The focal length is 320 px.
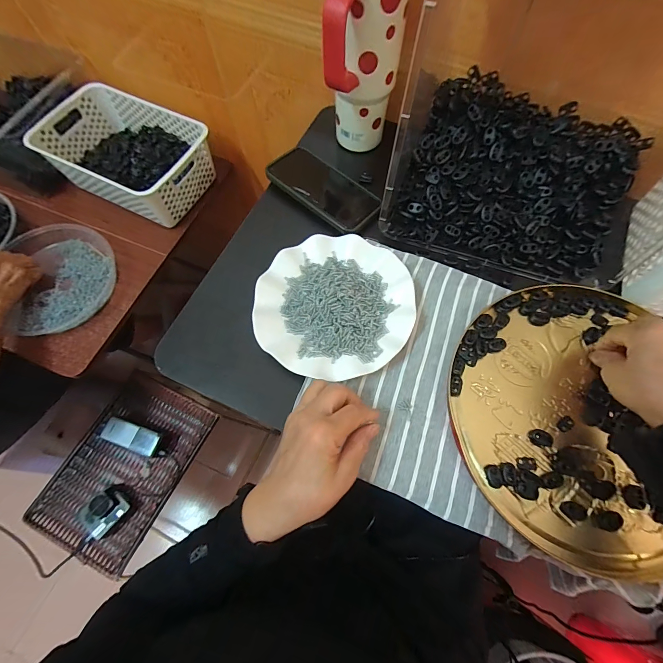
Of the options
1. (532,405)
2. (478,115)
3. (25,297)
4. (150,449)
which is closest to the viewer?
(532,405)

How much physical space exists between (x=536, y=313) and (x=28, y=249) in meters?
0.900

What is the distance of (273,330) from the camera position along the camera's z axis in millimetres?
371

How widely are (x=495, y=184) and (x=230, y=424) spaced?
0.899 metres

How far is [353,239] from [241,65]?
428 millimetres

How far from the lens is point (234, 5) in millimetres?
486

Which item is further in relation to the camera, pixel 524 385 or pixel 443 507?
pixel 524 385

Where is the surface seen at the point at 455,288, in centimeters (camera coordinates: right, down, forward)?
(15.9, -5.4, 40.4)

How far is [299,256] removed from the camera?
407mm

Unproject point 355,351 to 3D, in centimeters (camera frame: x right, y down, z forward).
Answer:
(2.8, 2.3, 35.7)

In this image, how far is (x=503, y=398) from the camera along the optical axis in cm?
34.9

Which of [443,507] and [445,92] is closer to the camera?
[443,507]

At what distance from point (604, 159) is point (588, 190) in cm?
3.3

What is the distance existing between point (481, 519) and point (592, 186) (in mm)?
408

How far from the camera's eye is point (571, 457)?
1.045 feet

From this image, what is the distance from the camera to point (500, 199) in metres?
0.398

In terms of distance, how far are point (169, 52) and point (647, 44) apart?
0.728 metres

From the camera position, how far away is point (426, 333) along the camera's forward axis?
0.382 m

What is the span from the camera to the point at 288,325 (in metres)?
0.380

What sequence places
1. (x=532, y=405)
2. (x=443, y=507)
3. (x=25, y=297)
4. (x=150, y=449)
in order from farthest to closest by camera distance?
(x=150, y=449) > (x=25, y=297) > (x=532, y=405) > (x=443, y=507)

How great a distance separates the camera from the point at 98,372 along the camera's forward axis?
43.86 inches

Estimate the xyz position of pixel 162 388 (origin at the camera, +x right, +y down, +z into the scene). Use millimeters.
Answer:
(-410, 141, 795)

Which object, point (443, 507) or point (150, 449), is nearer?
point (443, 507)
